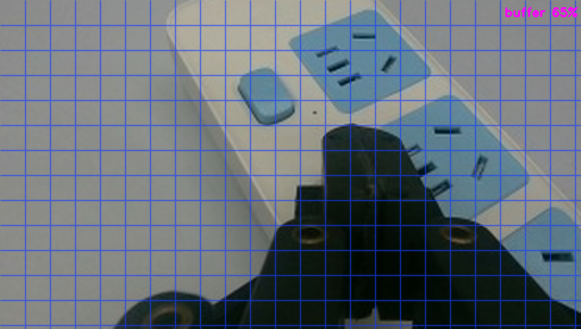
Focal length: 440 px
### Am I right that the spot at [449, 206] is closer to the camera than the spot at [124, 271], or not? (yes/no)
yes

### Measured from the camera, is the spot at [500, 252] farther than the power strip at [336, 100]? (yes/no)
no

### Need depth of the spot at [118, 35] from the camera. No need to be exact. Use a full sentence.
The spot at [118, 35] has a depth from the camera of 18 centimeters.

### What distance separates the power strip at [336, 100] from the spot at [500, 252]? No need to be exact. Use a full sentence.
The actual distance between the power strip at [336, 100] and the spot at [500, 252] is close to 7 centimeters.

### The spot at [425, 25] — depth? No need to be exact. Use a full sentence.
The image puts the spot at [425, 25] at a depth of 19 centimeters.

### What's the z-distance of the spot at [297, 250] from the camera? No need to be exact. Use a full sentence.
As far as I can tell, the spot at [297, 250] is 7 centimeters from the camera.

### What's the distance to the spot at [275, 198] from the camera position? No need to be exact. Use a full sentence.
The camera sees the spot at [275, 198] at a depth of 11 centimeters.

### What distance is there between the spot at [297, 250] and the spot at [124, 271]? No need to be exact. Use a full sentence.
The spot at [297, 250] and the spot at [124, 271] sit about 8 centimeters from each other.

